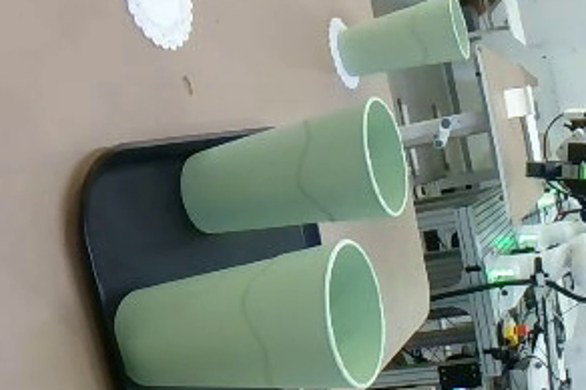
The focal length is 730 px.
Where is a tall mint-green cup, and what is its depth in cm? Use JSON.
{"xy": [291, 320], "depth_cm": 39.3}
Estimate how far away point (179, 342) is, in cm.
42.9
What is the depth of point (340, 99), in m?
0.934
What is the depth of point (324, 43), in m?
0.902
